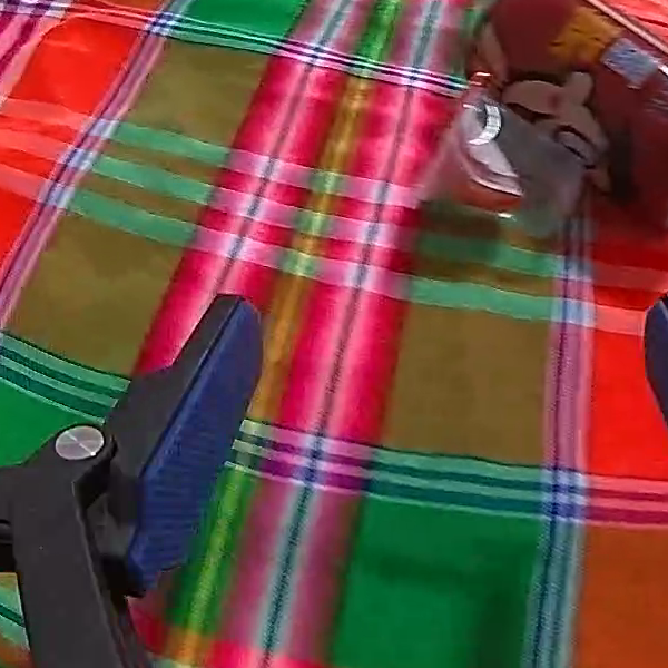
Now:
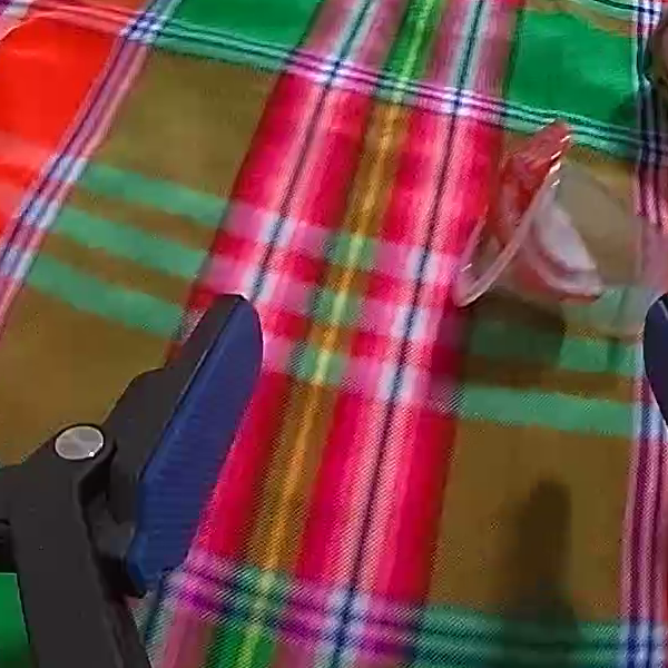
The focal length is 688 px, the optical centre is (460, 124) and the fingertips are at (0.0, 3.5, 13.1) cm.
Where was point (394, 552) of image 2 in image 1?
[356, 405]
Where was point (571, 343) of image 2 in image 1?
[504, 249]
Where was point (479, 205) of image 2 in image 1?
[430, 151]
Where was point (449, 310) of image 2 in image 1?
[404, 224]
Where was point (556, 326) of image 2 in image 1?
[491, 236]
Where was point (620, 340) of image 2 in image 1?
[547, 249]
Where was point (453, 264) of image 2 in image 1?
[408, 192]
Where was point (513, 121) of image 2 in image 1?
[459, 92]
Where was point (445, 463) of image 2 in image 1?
[399, 337]
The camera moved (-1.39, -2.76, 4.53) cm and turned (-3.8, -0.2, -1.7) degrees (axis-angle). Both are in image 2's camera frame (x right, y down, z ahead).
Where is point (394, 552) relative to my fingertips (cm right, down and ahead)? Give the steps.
Same point in image 1: (356, 405)
Lens distortion: too large to triangulate
Depth ~ 11.7 cm
Right of the camera ~ -1.3 cm
Down from the camera ~ 8.5 cm
From the fingertips = (right, down, depth) - fingertips = (-1.3, 8.5, 11.7) - (0.0, 3.5, 13.1) = (-1.3, 5.0, -1.4) cm
Between the fingers? no
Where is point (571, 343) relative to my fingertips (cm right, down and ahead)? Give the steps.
Same point in image 1: (504, 249)
Lens distortion: small
With the camera's turn undone = (504, 249) rotated by (3.8, 0.2, 1.7) degrees = (503, 204)
Shift in y = 204 - 343 = -139 px
Pixels from centre = 204 - 124 = 80 px
Depth = (focal length * move down - pixels from centre * move ahead) / shift = (688 * (-2.76) - 80 * 4.53) / (-139) = (-1898.88 - 362.4) / (-139) = -2261.28 / (-139) = 16.3 cm
Right of the camera ~ 2.7 cm
Down from the camera ~ 5.4 cm
From the fingertips = (right, down, depth) - fingertips = (2.7, 5.4, 16.3) - (0.0, 3.5, 13.1) = (2.7, 1.9, 3.2) cm
Between the fingers? no
